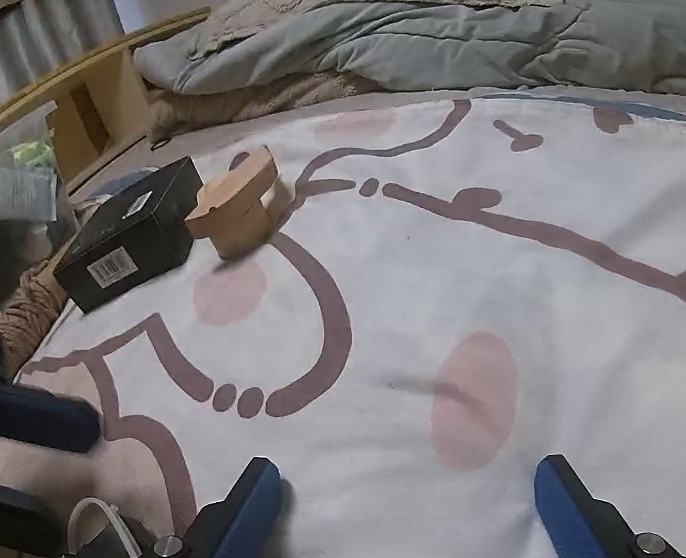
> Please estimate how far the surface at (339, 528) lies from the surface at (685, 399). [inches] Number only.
4.2
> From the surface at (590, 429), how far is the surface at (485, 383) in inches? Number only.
1.4
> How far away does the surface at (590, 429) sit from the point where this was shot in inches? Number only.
3.5
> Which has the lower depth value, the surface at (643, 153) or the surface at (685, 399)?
surface at (685, 399)
